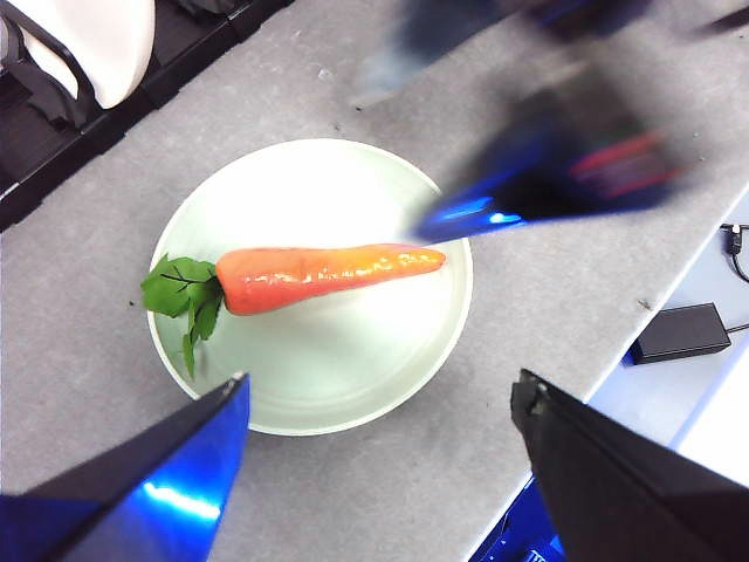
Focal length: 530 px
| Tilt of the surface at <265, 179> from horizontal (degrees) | 42 |
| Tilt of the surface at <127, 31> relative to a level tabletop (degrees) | 60 |
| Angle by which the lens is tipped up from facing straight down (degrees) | 25 |
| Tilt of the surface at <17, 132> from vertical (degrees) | 84 |
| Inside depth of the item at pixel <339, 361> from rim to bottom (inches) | 0.8 |
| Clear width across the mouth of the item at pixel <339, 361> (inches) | 7.6 |
